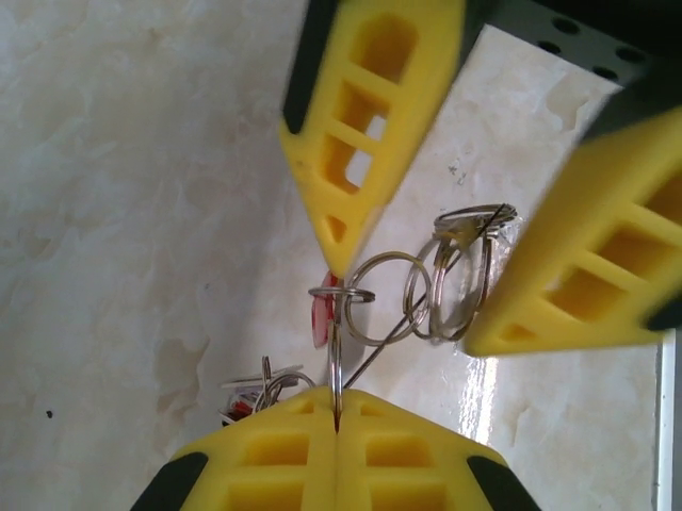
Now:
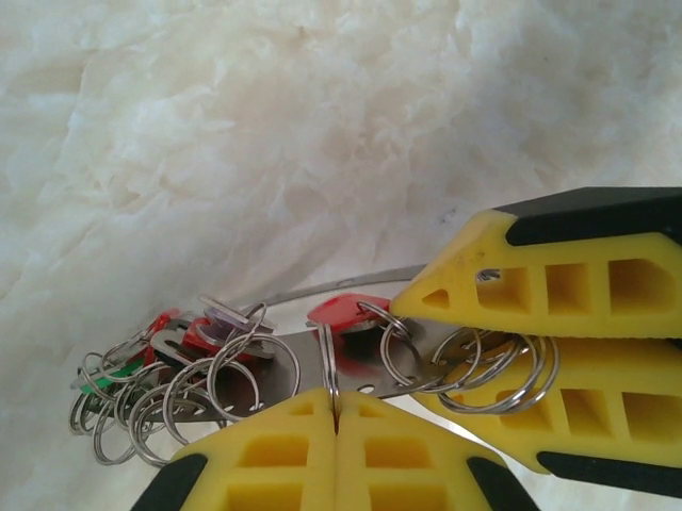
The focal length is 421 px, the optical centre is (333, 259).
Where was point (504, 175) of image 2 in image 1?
hidden
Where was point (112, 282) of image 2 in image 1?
[52, 326]
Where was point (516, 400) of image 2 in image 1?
moved
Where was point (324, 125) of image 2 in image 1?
[202, 115]
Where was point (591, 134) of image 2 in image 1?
hidden
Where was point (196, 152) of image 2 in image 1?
[90, 182]
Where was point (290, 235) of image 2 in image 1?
[202, 228]
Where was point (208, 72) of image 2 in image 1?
[76, 103]
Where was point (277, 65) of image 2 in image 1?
[139, 73]
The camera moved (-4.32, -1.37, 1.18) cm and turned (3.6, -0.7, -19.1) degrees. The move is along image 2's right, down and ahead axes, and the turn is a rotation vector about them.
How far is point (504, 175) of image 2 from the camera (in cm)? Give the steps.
Same point in image 1: hidden, so can't triangulate
Depth ≈ 27.3 cm
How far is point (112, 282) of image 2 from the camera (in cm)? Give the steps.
Same point in image 1: (52, 326)
Lens distortion: small
Without the rotation = (52, 326) rotated by (-3.6, 0.7, 19.1) degrees = (47, 257)
Shift in x = 47 − 112 = -65 px
Pixels from centre = 47 − 333 = -286 px
Depth = (focal length × move right − pixels from centre × move ahead) ÷ shift = (421 × (-4.32) − (-286) × 1.18) ÷ (-65) = (-1818.72 − (-337.48)) ÷ (-65) = -1481.24 ÷ (-65) = 22.8 cm
